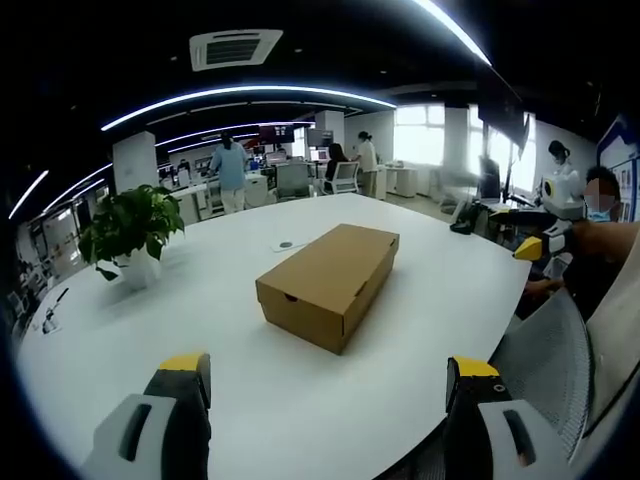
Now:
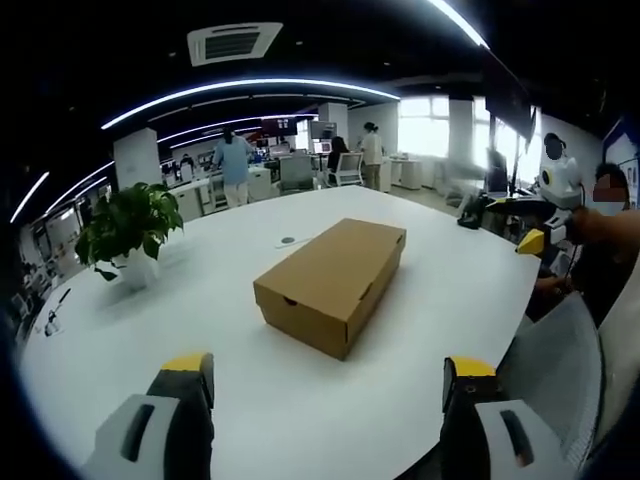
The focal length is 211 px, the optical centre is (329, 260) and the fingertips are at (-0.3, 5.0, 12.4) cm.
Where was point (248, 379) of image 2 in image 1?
[248, 374]
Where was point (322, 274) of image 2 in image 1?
[320, 273]
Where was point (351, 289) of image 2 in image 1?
[347, 287]
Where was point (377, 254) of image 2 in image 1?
[371, 256]
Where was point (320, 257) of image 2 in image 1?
[318, 258]
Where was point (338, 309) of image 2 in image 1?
[335, 304]
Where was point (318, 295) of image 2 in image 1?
[317, 292]
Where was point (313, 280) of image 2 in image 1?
[312, 279]
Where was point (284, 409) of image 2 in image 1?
[283, 401]
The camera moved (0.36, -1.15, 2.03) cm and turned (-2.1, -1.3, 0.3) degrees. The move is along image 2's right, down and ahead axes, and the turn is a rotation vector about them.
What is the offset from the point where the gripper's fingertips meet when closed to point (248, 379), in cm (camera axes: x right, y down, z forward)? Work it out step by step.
Same point in image 1: (248, 374)
Lens distortion: too large to triangulate
Depth ≈ 24.9 cm
Right of the camera ≈ -11.6 cm
Down from the camera ≈ 16.9 cm
From the fingertips = (right, down, depth) - fingertips = (-11.6, 16.9, 24.9) - (-0.3, 5.0, 12.4) = (-11.3, 11.9, 12.5) cm
Would the fingertips close on that exact spot? no
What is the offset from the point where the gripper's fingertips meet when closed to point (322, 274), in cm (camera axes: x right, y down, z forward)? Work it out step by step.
Same point in image 1: (320, 273)
Lens distortion: small
Corrected for the turn = (320, 273) rotated by (2.1, 1.3, -0.3) degrees = (325, 265)
Parallax in y = 265 - 274 = -9 px, too small to triangulate
Depth ≈ 30.9 cm
Right of the camera = (x - centre x) · depth / focal length = (322 - 329) · 30.9 / 211 = -1.0 cm
Down from the camera = (y - centre y) · depth / focal length = (274 - 260) · 30.9 / 211 = 2.1 cm
From the fingertips = (right, down, depth) - fingertips = (-1.0, 2.1, 30.9) - (-0.3, 5.0, 12.4) = (-0.7, -2.9, 18.5) cm
Would the fingertips close on that exact spot? no
